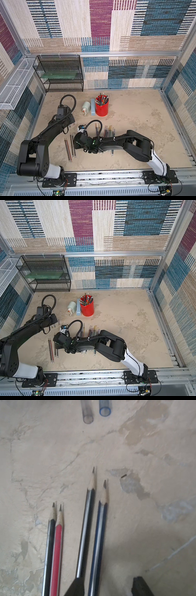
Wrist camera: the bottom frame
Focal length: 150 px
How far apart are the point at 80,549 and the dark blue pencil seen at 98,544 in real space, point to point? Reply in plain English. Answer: The distance from the point at 80,549 to the dark blue pencil seen at 98,544 is 1.8 cm.
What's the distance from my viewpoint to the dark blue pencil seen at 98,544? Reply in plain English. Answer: From where the picture was taken, the dark blue pencil seen at 98,544 is about 11.6 cm away.
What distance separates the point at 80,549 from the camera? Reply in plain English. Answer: From where the picture was taken, the point at 80,549 is about 12.4 cm away.
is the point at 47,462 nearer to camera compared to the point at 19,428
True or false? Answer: True.
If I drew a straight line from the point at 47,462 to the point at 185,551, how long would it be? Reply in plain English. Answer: The distance of the point at 47,462 from the point at 185,551 is about 16.4 cm.
